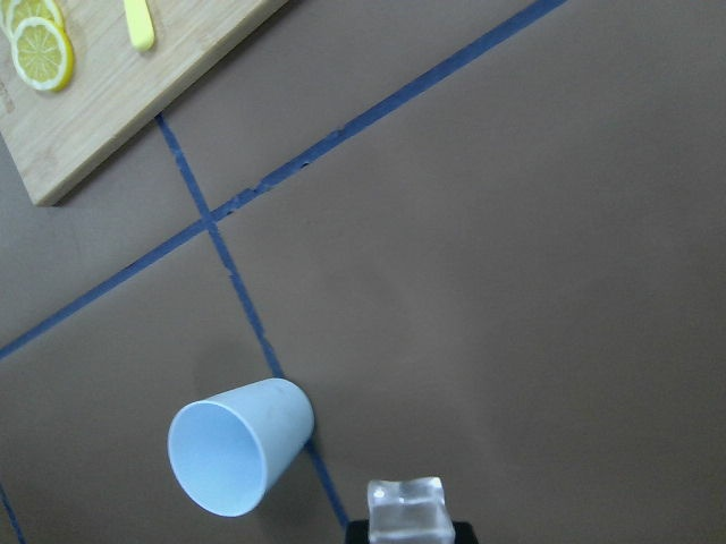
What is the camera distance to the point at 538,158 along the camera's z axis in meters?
0.32

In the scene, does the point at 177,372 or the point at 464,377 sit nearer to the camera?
the point at 464,377

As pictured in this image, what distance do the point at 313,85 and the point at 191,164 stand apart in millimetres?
122

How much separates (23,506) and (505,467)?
1.677 feet

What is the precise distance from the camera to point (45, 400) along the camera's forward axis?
1.698 ft

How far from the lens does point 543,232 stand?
1.058 ft

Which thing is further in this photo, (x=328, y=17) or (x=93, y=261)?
(x=93, y=261)

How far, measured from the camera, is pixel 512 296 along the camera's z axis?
13.14 inches

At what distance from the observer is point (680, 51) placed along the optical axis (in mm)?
285

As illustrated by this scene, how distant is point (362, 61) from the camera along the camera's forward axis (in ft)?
1.16

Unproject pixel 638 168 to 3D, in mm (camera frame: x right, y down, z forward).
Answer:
(156, -58, 299)

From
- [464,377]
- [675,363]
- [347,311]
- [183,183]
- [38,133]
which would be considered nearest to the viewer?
[675,363]

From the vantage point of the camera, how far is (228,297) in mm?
419

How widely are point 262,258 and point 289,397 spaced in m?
0.11

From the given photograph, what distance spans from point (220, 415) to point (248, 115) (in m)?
0.22

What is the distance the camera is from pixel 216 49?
384 millimetres

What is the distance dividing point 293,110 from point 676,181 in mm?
250

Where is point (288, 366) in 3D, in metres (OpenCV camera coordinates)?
(-0.058, 0.074, 0.405)

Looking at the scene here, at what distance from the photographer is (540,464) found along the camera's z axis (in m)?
0.34

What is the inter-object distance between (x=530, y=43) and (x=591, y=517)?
11.62 inches

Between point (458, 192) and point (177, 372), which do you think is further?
point (177, 372)

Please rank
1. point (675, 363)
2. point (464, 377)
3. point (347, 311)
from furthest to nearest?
point (347, 311)
point (464, 377)
point (675, 363)

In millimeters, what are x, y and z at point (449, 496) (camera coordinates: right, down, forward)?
(59, 158, 365)
